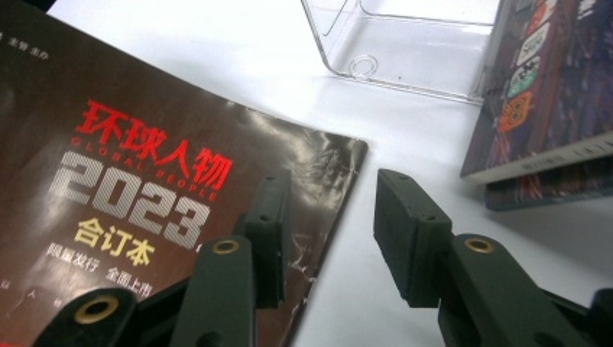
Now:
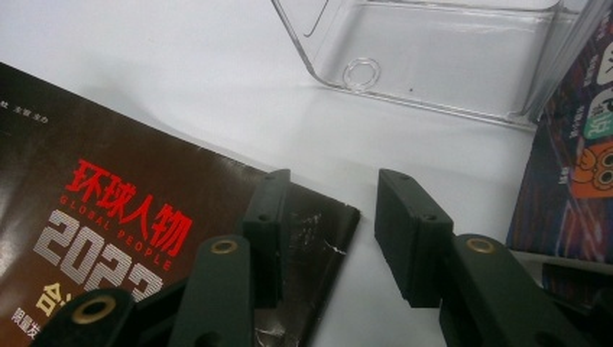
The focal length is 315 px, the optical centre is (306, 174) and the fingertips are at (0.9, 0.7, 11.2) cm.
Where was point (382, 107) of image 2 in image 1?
[378, 91]
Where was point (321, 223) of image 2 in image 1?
[338, 156]
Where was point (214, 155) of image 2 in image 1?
[245, 108]
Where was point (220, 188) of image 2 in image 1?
[254, 135]
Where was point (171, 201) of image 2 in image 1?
[208, 146]
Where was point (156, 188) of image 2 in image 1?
[190, 134]
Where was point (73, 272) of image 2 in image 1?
[110, 208]
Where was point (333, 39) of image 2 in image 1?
[343, 41]
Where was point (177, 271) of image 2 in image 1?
[221, 200]
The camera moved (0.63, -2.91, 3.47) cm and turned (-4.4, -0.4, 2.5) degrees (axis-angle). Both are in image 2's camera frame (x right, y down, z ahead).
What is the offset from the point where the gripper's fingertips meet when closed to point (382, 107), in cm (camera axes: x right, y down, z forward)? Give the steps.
Same point in image 1: (378, 91)
Lens distortion: small
Without the rotation = (378, 91) rotated by (4.4, 0.4, -2.5) degrees = (378, 61)
Disparity in y = 61 - 107 = -46 px
Pixels from centre = 61 - 174 = -113 px
Depth = (focal length * move down - pixels from centre * move ahead) / disparity = (315 * (-2.91) - (-113) * 3.47) / (-46) = (-916.65 - (-392.11)) / (-46) = -524.54 / (-46) = 11.4 cm
Right of the camera = (x - centre x) * depth / focal length = (382 - 306) * 11.4 / 315 = 2.8 cm
Down from the camera = (y - centre y) * depth / focal length = (107 - 174) * 11.4 / 315 = -2.4 cm
Offset = (right, down, depth) - fingertips = (2.8, -2.4, 11.4) - (0.9, 0.7, 11.2) = (1.9, -3.1, 0.2) cm
Would the fingertips close on that exact spot? no
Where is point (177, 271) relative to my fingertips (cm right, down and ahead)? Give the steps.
Same point in image 1: (221, 200)
Lens distortion: small
Without the rotation = (221, 200) rotated by (4.4, 0.4, -2.5) degrees = (224, 179)
Disparity in y = 179 - 271 = -92 px
Pixels from centre = 179 - 174 = 5 px
Depth = (focal length * move down - pixels from centre * move ahead) / disparity = (315 * (-2.91) - 5 * 3.47) / (-92) = (-916.65 - 17.35) / (-92) = -934 / (-92) = 10.2 cm
Right of the camera = (x - centre x) * depth / focal length = (177 - 306) * 10.2 / 315 = -4.2 cm
Down from the camera = (y - centre y) * depth / focal length = (271 - 174) * 10.2 / 315 = 3.1 cm
Offset = (right, down, depth) - fingertips = (-4.2, 3.1, 10.2) - (0.9, 0.7, 11.2) = (-5.1, 2.4, -1.0) cm
Would the fingertips close on that exact spot? no
